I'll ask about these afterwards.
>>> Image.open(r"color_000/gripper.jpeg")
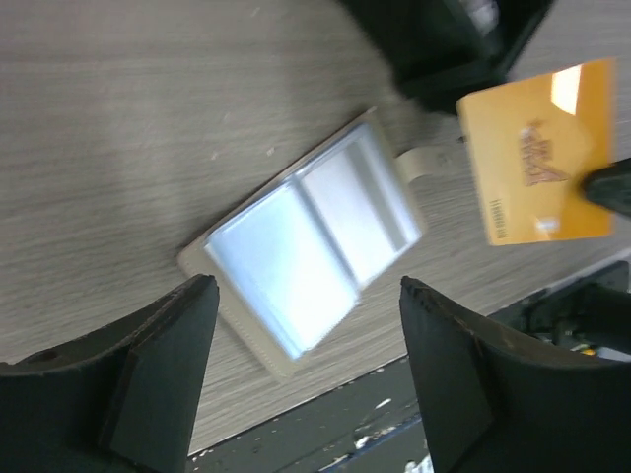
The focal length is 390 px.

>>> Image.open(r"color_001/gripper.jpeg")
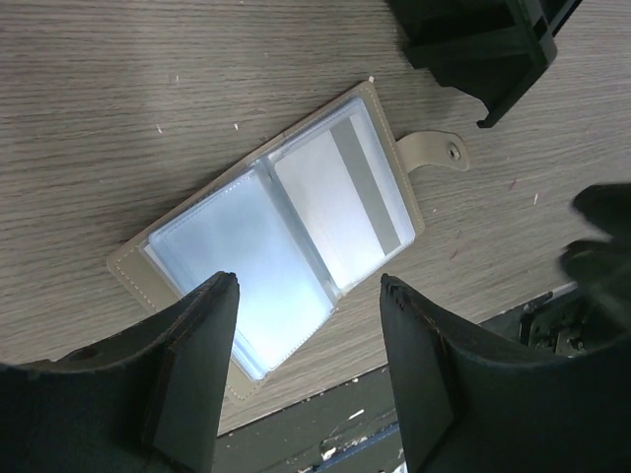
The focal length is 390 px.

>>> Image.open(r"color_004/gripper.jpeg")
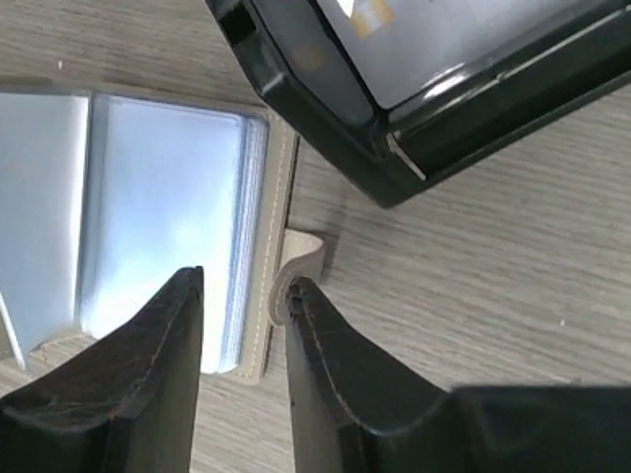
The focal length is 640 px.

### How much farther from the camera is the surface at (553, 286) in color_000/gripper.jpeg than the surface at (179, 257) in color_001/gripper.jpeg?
22.9 cm

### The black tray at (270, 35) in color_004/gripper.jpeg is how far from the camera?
roughly 13.5 cm

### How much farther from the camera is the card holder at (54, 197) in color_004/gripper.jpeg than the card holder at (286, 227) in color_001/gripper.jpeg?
3.1 cm

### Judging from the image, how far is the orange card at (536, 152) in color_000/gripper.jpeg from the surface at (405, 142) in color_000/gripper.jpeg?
roughly 12.1 cm

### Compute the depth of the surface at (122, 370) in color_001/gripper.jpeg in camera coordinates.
roughly 6.1 cm

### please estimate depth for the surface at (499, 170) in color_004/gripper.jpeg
roughly 20.5 cm

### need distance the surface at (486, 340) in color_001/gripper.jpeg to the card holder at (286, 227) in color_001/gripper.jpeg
roughly 12.8 cm

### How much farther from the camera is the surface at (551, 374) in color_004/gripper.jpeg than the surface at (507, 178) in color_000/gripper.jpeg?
3.4 cm

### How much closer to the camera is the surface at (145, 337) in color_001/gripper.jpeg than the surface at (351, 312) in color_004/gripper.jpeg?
14.5 cm

